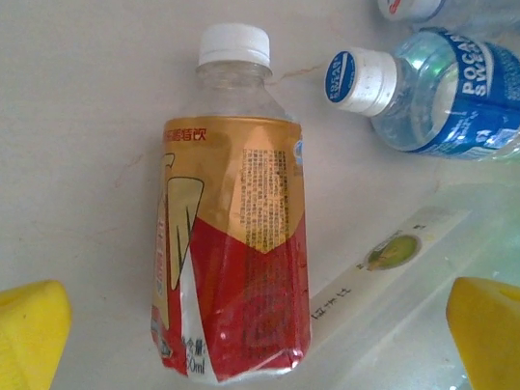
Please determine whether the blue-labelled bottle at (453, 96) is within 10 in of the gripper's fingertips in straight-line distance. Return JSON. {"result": true}
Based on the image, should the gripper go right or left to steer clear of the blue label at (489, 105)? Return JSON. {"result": "left"}
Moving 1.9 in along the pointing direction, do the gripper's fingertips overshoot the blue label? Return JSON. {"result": false}
